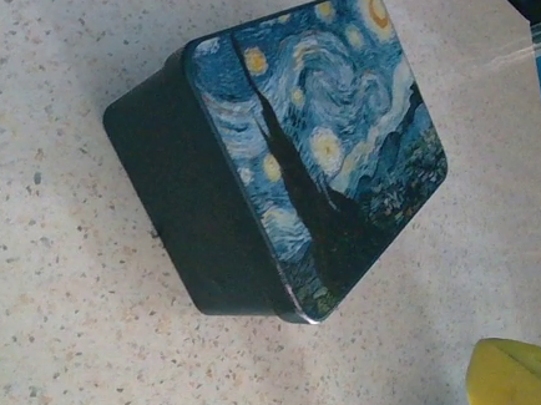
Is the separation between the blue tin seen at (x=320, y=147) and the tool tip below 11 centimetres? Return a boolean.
false
